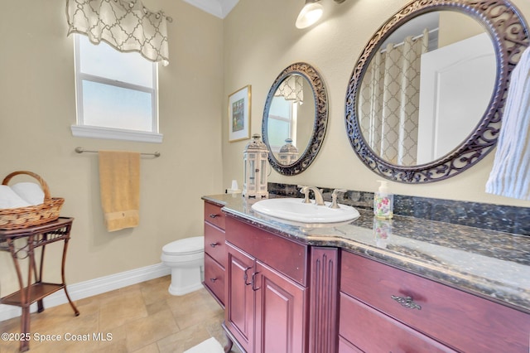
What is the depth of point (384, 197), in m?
0.92
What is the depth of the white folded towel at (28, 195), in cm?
136.1
